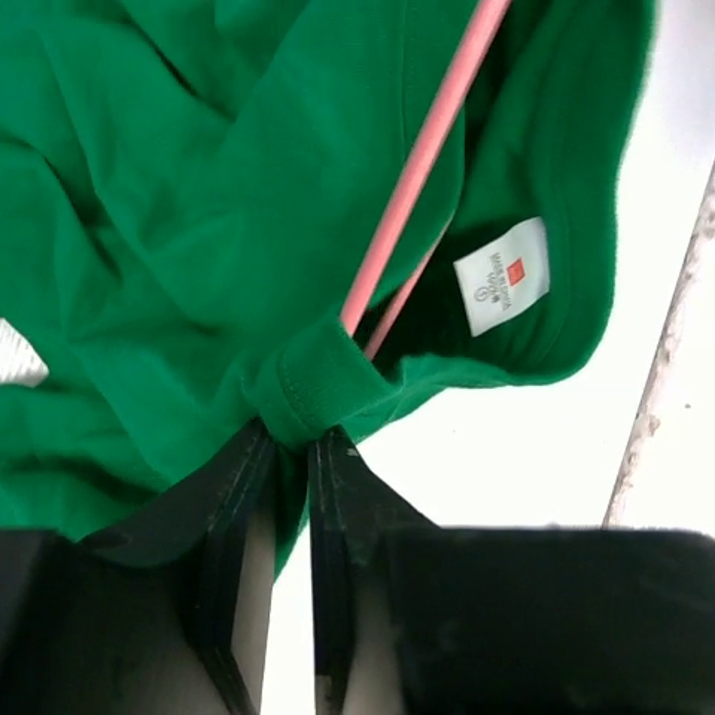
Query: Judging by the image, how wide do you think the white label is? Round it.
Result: Approx. 3 cm.
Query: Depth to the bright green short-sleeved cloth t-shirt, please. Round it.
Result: Approx. 26 cm.
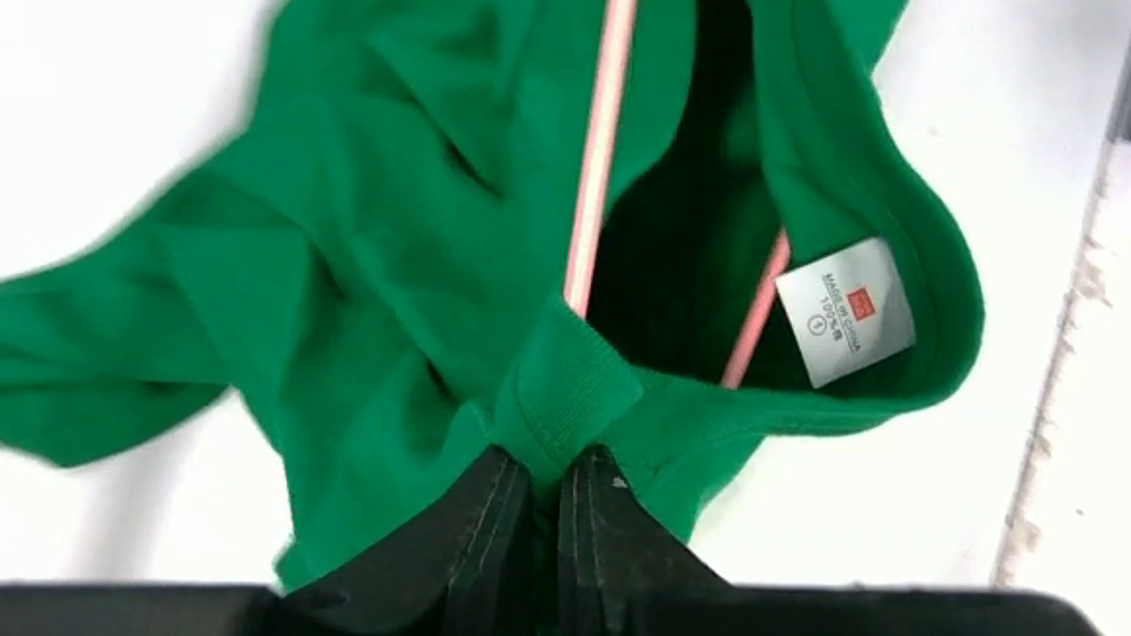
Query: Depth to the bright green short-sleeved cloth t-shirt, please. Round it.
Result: Approx. 33 cm.
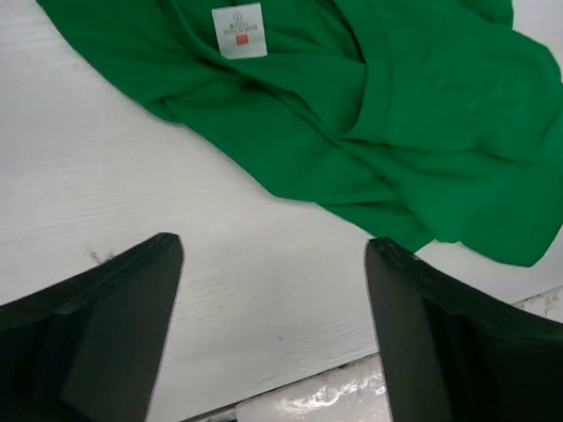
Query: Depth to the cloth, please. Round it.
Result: Approx. 27 cm.
